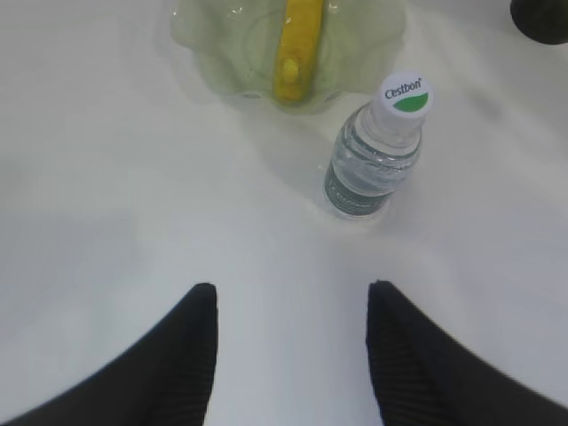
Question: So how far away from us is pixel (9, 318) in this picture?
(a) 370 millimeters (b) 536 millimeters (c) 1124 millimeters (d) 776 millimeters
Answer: (a)

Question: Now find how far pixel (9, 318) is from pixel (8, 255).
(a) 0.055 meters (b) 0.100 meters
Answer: (a)

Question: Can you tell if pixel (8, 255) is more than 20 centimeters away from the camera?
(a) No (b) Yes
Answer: (b)

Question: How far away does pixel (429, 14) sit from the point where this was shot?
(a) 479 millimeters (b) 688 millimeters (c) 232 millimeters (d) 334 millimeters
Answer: (a)

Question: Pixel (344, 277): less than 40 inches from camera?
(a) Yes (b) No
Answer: (a)

